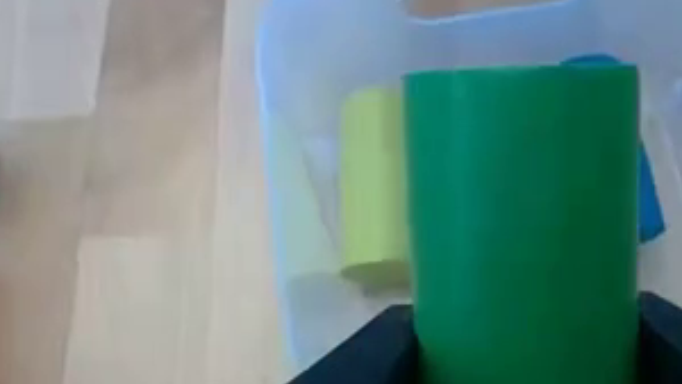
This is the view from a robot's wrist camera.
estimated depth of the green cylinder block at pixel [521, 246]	8.1 centimeters
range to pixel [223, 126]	28.1 centimeters
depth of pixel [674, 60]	24.7 centimeters
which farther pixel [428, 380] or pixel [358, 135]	Pixel [358, 135]
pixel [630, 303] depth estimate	8.5 centimeters
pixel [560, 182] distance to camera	7.9 centimeters
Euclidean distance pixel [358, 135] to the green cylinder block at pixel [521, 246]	16.3 centimeters
